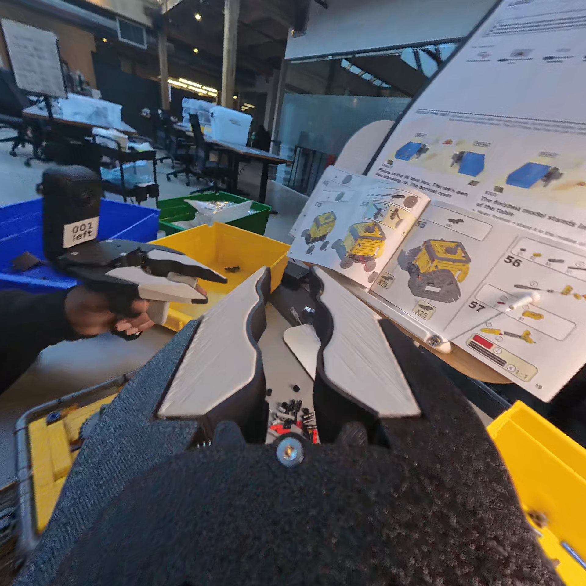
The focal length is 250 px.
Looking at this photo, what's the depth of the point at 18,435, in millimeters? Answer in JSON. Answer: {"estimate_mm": 183}
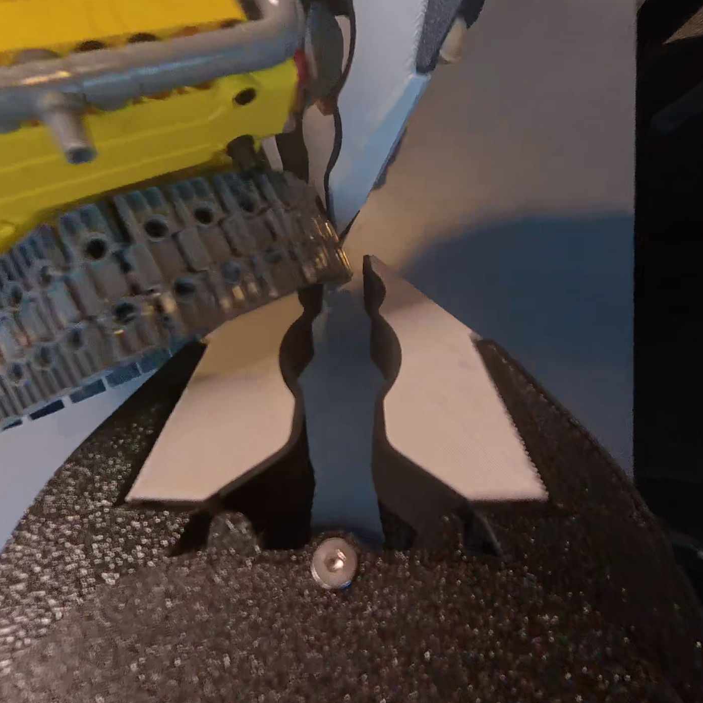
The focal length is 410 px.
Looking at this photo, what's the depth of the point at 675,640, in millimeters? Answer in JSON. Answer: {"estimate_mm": 54}
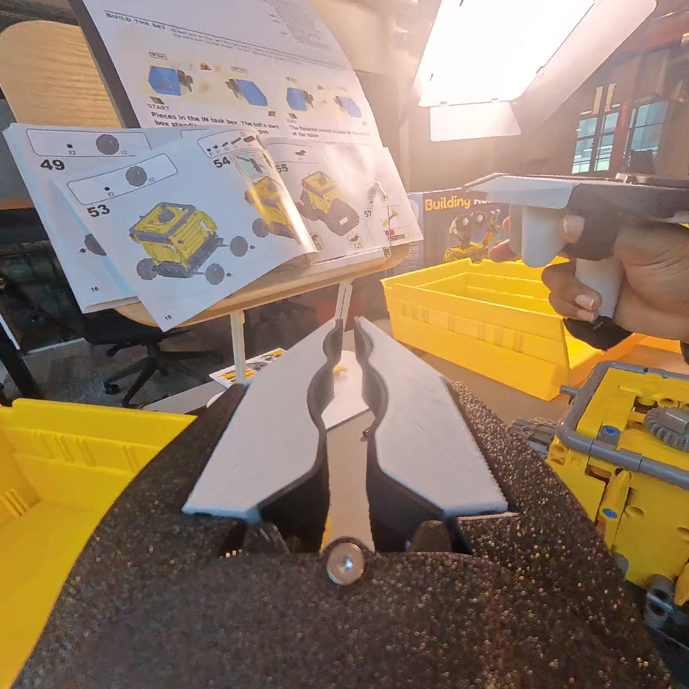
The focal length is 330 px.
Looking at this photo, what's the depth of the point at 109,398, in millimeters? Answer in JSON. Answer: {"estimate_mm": 1985}
